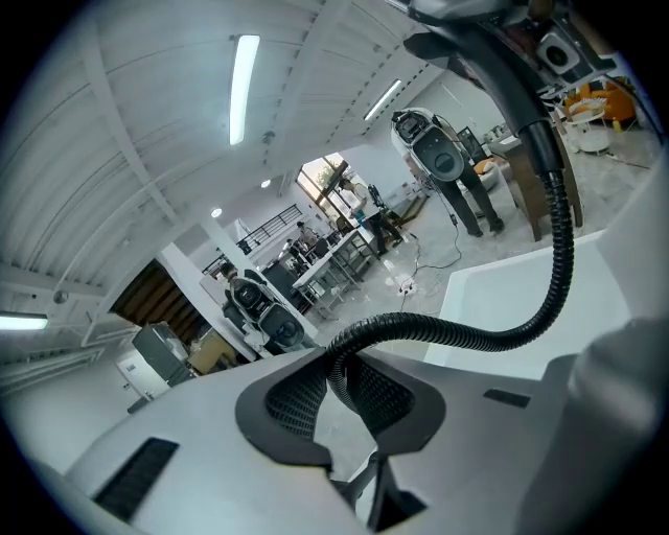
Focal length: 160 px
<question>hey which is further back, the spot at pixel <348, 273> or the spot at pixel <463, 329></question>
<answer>the spot at pixel <348, 273></answer>
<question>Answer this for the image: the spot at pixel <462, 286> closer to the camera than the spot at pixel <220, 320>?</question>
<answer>yes</answer>
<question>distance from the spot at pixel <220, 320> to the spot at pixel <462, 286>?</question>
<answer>2.98 m</answer>
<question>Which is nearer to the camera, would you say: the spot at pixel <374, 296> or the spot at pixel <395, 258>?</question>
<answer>the spot at pixel <374, 296></answer>
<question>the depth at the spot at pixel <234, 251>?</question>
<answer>2.14 m</answer>
